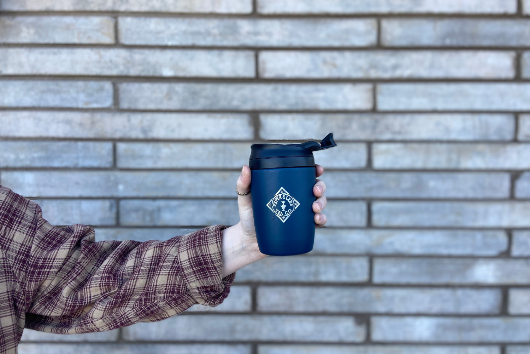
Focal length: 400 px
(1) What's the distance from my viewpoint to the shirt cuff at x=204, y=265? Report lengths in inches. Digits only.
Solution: 22.5
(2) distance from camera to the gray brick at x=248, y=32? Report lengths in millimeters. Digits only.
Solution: 812
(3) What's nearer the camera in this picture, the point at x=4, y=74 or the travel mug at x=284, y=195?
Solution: travel mug at x=284, y=195
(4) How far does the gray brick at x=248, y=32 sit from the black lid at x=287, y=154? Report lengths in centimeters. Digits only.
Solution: 40.8
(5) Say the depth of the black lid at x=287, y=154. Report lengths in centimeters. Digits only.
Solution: 50.6
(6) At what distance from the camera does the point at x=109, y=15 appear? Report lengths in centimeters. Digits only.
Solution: 81.0
